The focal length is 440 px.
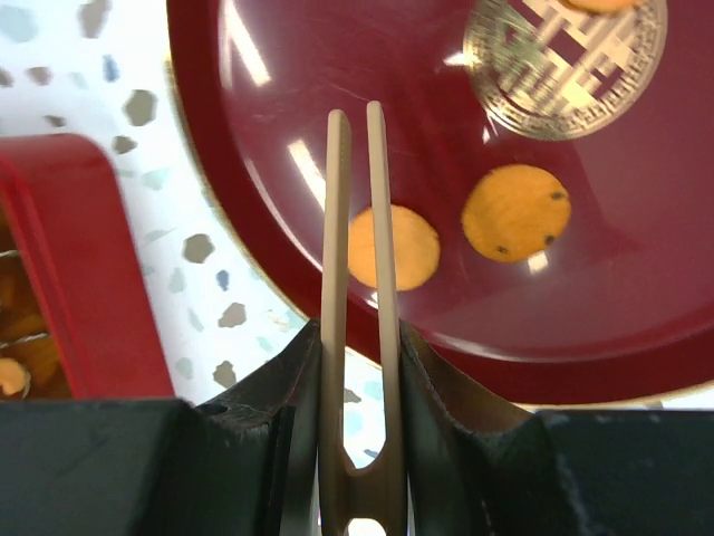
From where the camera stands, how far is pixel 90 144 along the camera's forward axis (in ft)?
0.686

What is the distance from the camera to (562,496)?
33mm

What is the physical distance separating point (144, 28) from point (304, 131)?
84mm

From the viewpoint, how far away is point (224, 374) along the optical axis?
0.254 m

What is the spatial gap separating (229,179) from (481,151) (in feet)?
0.357

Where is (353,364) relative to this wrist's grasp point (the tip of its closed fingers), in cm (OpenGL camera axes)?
(-0.6, -3.0, -8.8)

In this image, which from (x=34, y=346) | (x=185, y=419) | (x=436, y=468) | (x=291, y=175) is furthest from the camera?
(x=34, y=346)

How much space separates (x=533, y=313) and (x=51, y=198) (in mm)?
216

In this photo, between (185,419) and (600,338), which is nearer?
(185,419)

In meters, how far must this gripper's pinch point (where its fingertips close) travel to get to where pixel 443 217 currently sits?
0.073

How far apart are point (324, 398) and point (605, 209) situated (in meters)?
0.146

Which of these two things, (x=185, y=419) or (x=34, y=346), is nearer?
(x=185, y=419)

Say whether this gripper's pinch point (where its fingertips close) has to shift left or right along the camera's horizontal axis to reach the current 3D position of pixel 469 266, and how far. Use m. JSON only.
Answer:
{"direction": "right", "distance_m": 0.049}

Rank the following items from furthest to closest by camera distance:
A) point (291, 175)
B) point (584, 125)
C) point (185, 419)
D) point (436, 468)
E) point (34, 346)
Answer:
1. point (34, 346)
2. point (291, 175)
3. point (584, 125)
4. point (436, 468)
5. point (185, 419)

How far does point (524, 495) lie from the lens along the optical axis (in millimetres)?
40

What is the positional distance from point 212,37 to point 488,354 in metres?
0.188

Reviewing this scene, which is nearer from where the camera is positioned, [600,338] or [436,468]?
[436,468]

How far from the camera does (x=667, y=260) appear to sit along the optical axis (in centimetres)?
18.8

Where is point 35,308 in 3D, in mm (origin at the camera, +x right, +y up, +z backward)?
(-163, -17, -214)

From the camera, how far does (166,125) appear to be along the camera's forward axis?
0.673ft

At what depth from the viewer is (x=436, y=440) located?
67 millimetres

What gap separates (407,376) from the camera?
10.5 centimetres

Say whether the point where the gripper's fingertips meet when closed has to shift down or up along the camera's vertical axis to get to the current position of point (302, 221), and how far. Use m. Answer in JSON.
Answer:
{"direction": "up", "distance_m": 0.043}

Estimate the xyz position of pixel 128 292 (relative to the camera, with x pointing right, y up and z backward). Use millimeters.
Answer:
(-123, -9, -226)

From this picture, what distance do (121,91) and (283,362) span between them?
0.174 m

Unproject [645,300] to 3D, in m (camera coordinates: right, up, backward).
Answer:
(0.125, -0.012, -0.195)

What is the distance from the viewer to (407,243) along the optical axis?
19.6 cm
